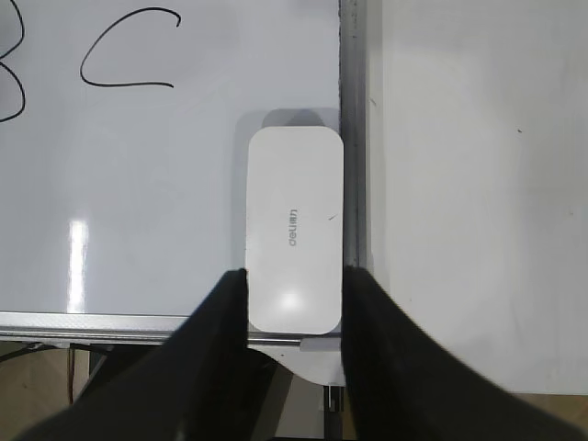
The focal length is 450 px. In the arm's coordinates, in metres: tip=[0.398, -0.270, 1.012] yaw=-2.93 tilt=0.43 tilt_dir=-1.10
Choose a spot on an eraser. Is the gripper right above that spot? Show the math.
Eraser: pixel (294, 202)
Spot straight below the gripper: (318, 242)
Error right in the picture ≈ -0.015 m
Error up in the picture ≈ 0.025 m
Picture right, in the arm's axes = (cos(yaw), sin(yaw)) = (cos(-2.93), sin(-2.93)) = (-0.978, -0.210)
Picture up, in the arm's axes = (-sin(yaw), cos(yaw)) = (0.210, -0.978)
Move = error right × picture right + error up × picture up = -0.015 × (-0.978, -0.210) + 0.025 × (0.210, -0.978) = (0.020, -0.021) m
New position = tip + move = (0.398, -0.270) + (0.020, -0.021) = (0.418, -0.291) m
Length of the move = √(0.020² + (-0.021)²) = 0.029 m
Lined up (within 0.02 m)? 0.029 ≥ 0.02, so no
